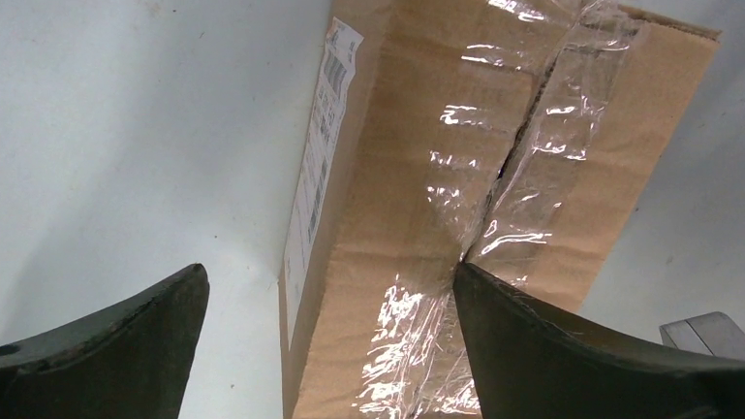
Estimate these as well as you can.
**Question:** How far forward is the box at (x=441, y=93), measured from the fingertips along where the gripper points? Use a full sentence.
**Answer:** The forward distance from the fingertips along the tool axis to the box is 2.3 cm.

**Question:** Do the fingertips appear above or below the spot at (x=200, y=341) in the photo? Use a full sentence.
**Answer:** The fingertips appear above the spot at (x=200, y=341) in the photo.

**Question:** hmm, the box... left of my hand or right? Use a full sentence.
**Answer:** To reach the box, the hand has to go right.

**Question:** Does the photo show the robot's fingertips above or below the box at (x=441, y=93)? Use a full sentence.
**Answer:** In the photo, the robot's fingertips are below the box at (x=441, y=93).

